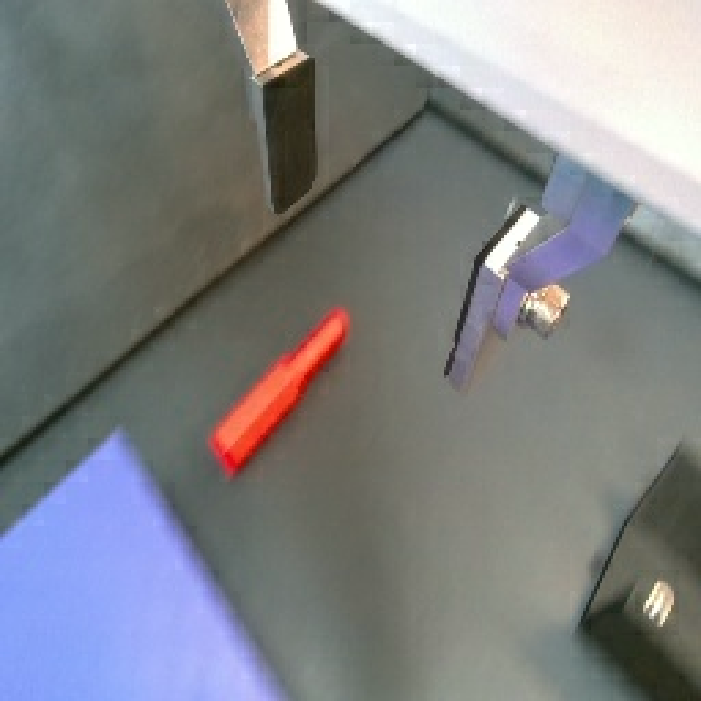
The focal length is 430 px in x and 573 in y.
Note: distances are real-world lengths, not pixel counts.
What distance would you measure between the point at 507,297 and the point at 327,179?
267 millimetres

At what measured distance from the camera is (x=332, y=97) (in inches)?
13.92

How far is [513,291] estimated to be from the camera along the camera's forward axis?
111 mm

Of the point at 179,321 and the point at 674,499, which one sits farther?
the point at 179,321

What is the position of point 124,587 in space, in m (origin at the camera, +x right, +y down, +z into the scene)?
(-0.086, 0.069, 0.168)

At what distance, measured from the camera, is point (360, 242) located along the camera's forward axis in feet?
1.10

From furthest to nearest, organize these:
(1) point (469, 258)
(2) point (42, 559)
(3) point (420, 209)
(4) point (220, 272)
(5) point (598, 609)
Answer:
(3) point (420, 209), (1) point (469, 258), (4) point (220, 272), (5) point (598, 609), (2) point (42, 559)

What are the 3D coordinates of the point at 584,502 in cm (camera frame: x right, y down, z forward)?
(13.9, 6.4, 24.3)

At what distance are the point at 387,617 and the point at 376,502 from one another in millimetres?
46

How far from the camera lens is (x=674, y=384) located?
11.05 inches

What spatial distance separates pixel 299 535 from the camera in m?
0.23

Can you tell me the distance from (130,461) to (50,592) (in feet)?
0.15

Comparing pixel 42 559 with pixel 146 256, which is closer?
pixel 42 559

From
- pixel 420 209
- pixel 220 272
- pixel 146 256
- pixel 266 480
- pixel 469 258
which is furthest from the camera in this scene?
pixel 420 209

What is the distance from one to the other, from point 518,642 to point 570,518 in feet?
0.20

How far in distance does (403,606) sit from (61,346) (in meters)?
0.23

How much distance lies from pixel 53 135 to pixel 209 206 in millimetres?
95

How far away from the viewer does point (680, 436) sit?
10.37 inches

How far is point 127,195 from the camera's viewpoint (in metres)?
0.27

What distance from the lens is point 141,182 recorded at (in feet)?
0.91

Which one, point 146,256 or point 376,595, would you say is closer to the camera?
point 376,595

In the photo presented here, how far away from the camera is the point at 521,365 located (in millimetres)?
286

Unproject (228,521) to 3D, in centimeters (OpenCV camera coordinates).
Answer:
(-6.2, 6.9, 23.5)
